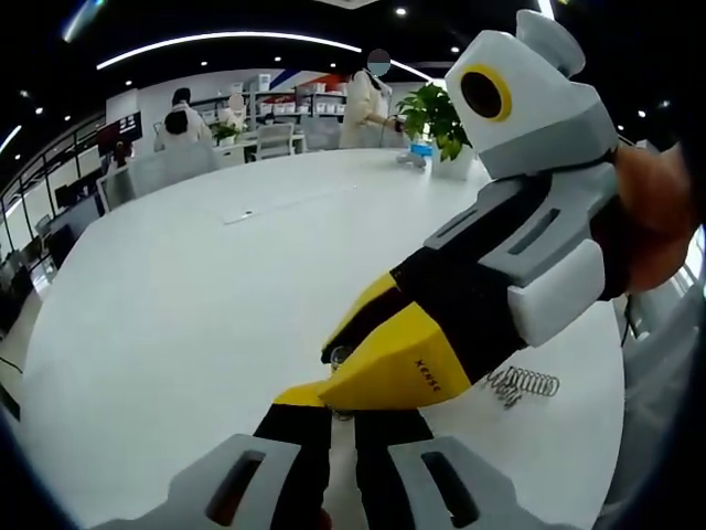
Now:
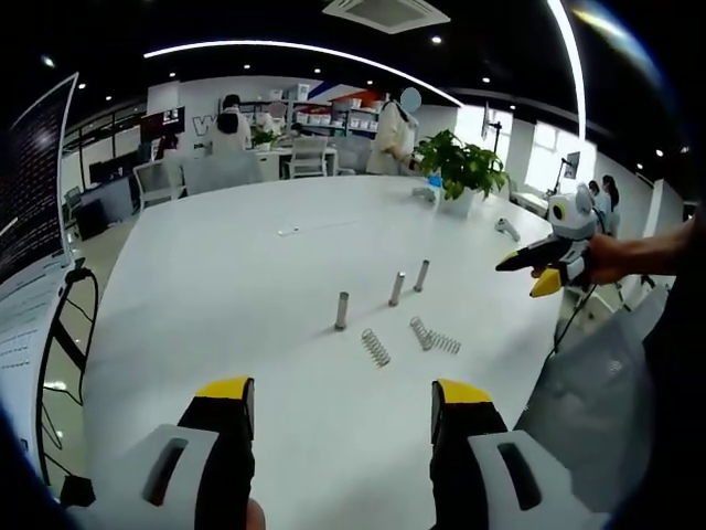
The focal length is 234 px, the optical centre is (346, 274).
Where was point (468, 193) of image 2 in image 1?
[467, 152]
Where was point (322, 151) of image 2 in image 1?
[289, 137]
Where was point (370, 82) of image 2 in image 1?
[333, 65]
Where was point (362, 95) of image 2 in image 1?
[326, 79]
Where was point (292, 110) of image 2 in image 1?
[255, 102]
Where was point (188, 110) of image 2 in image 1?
[144, 116]
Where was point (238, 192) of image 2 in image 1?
[188, 185]
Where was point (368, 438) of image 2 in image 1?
out of view
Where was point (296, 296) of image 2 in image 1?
[238, 333]
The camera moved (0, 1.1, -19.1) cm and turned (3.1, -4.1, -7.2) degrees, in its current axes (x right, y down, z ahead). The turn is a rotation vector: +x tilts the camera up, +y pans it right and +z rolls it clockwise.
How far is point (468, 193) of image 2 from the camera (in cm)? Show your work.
Same point in image 1: (467, 152)
Lens distortion: too large to triangulate
Depth by eye: about 79.3 cm
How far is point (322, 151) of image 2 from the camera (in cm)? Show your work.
Same point in image 1: (289, 137)
Lens distortion: too large to triangulate
Depth by eye: about 285.2 cm
